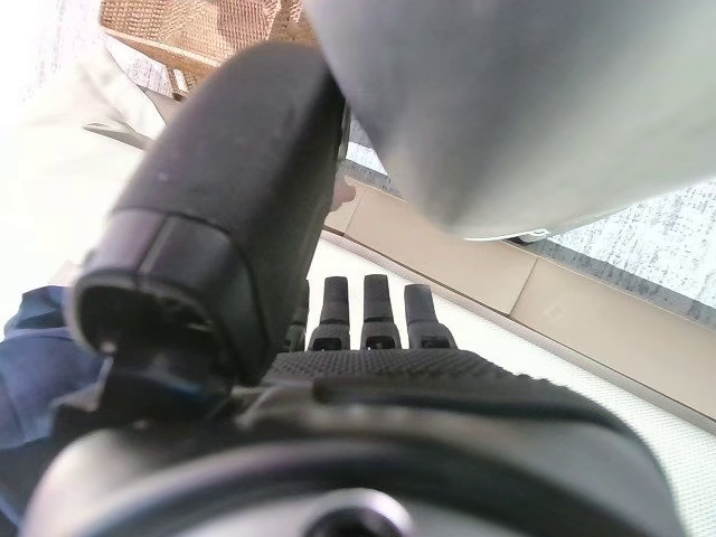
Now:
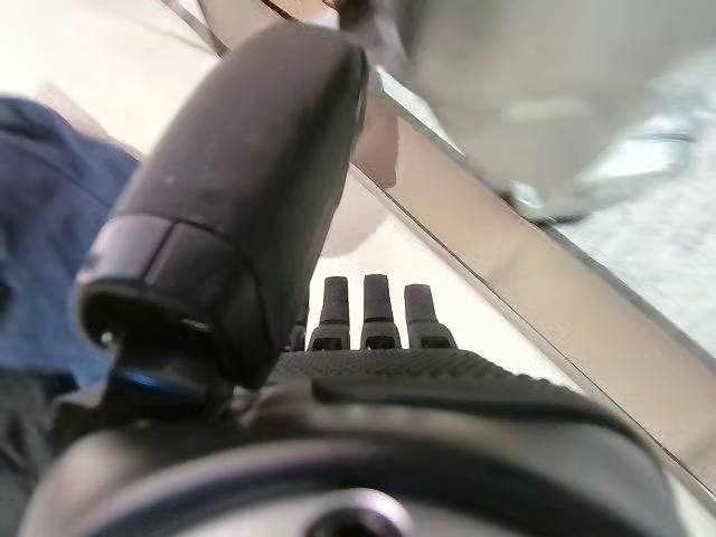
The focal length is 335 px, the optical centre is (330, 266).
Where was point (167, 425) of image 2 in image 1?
on the gripper
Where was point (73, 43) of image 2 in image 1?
[74, 202]
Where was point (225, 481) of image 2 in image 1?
on the gripper
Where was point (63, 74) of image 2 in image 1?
[73, 235]
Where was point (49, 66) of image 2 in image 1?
[58, 230]
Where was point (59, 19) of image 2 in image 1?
[55, 183]
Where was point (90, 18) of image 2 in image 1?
[83, 174]
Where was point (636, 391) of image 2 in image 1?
[703, 384]
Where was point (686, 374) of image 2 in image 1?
out of view
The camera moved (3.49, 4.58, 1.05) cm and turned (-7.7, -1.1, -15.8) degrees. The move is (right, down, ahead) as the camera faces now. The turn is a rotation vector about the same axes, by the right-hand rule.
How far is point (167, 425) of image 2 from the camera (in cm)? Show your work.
In image 1: it moves with the camera, so can't triangulate
Depth ~ 5.2 cm
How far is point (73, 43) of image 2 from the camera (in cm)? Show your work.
In image 1: (74, 202)
Lens distortion: small
Without the rotation = (74, 202) rotated by (7.7, 1.1, 15.8) degrees = (106, 86)
Shift in y = 86 - 43 = 43 px
Pixels from centre = 86 - 266 = -180 px
Depth = (focal length * move down - pixels from centre * move ahead) / shift = (335 * 4.58 - (-180) * 1.05) / 43 = (1534.3 - (-189)) / 43 = 1723.3 / 43 = 40.1 cm
